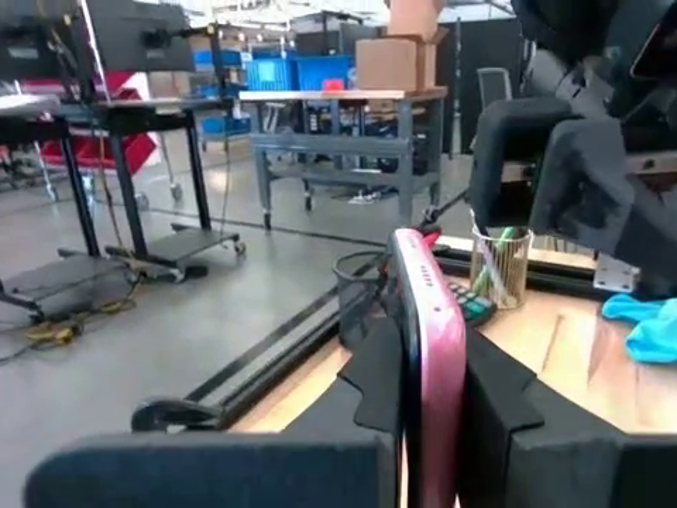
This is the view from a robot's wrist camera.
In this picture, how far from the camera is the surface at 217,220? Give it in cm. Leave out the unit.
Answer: 445.2
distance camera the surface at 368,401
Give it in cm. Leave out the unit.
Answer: 6.5
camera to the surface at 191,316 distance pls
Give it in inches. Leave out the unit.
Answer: 111.5
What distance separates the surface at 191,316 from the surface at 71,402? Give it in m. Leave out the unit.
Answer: 0.849
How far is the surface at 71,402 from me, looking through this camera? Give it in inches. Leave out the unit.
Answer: 81.7
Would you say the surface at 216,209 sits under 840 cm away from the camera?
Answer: yes
